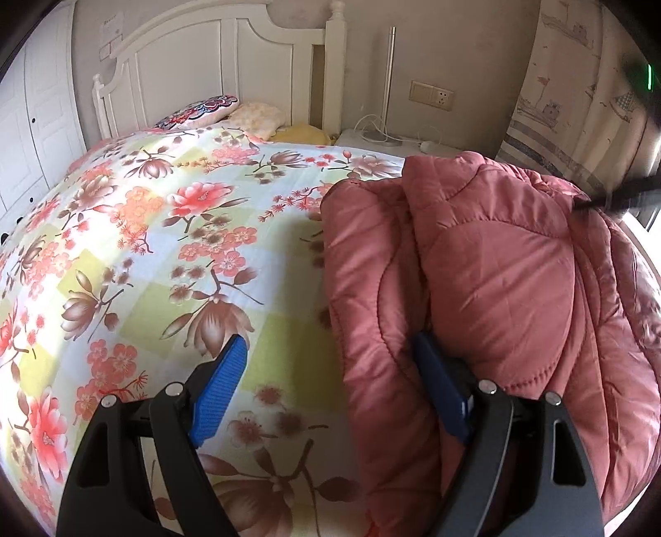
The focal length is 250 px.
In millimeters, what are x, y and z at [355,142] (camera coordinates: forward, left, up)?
(800, -90, 444)

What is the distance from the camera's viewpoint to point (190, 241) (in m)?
0.211

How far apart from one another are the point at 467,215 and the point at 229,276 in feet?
0.547

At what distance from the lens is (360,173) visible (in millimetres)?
306

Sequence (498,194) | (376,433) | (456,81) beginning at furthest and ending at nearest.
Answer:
(456,81)
(498,194)
(376,433)

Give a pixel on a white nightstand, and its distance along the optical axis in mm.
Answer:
[372, 141], 811 mm

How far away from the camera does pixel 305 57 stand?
0.699 meters

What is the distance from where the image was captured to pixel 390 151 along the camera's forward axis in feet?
2.482

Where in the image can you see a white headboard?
(207, 62)

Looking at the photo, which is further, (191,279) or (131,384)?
(191,279)

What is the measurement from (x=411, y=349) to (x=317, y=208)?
0.589ft

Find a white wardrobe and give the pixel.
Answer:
(37,124)

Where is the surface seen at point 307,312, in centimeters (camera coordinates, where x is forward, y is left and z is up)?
(16.9, 1.5, -2.8)

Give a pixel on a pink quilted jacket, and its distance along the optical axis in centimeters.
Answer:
(496, 269), 9.7 centimeters

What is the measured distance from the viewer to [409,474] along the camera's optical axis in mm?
74

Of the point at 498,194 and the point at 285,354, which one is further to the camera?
the point at 285,354

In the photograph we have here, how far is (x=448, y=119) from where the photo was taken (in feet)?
2.641

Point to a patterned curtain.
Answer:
[578,103]

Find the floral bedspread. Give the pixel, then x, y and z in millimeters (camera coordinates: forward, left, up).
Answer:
(165,248), at (203, 154, 21)

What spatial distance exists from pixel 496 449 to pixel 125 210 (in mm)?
343

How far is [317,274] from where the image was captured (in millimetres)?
192

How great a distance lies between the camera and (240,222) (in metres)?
0.230
